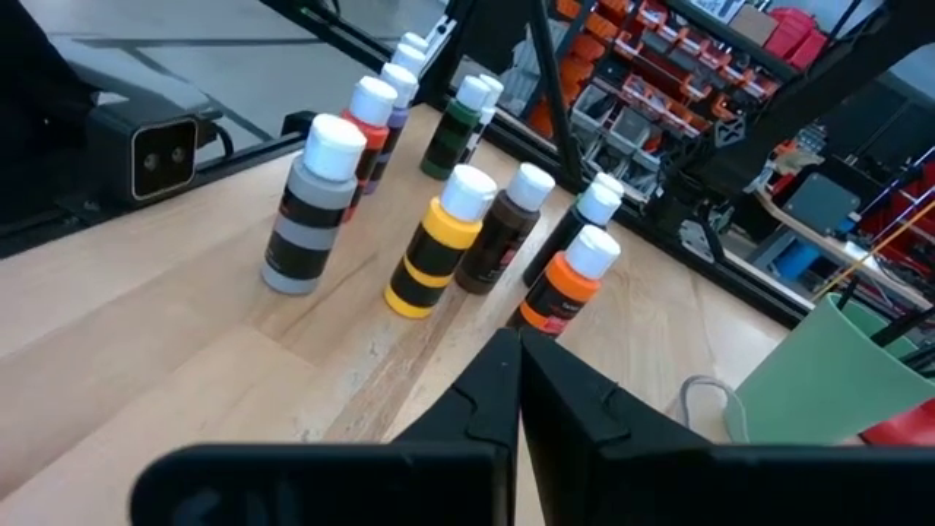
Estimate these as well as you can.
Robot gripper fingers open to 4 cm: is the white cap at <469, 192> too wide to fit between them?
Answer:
No
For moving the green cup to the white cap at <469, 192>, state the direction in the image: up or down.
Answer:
Up
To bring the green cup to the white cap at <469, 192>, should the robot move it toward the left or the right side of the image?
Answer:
Left
